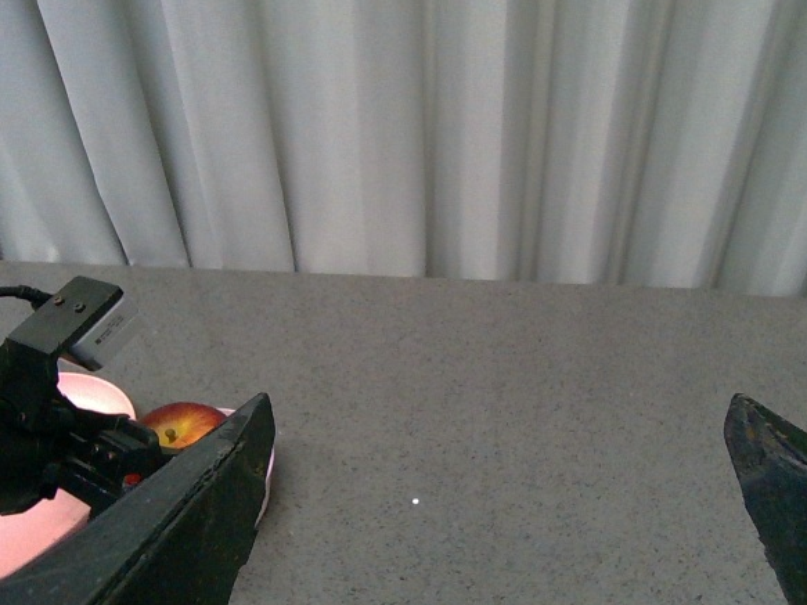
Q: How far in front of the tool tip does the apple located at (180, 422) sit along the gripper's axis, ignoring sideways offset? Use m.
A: The apple located at (180, 422): 0.204 meters.
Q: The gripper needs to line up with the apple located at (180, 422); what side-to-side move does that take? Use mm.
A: 191 millimeters left or so.
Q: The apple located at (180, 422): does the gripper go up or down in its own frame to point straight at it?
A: Shift down.
